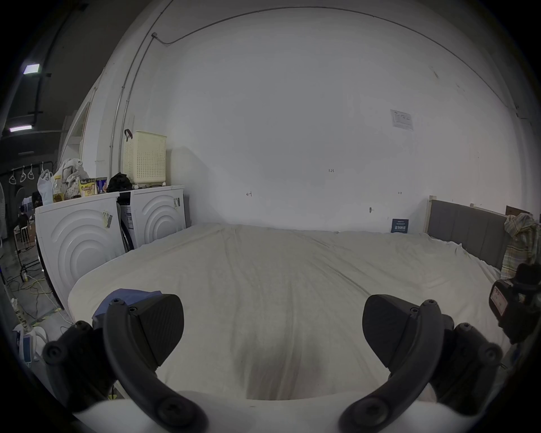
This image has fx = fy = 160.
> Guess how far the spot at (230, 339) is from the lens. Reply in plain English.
Roughly 28.8 centimetres.
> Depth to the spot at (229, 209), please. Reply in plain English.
I'd say 134.6 centimetres.
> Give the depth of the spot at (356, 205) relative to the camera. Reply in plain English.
That's 112.8 centimetres.
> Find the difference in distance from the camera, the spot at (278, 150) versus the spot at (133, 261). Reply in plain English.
Roughly 60.9 centimetres.
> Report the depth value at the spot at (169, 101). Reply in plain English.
That's 126.6 centimetres.
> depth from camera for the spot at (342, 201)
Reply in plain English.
Close to 114.5 centimetres.
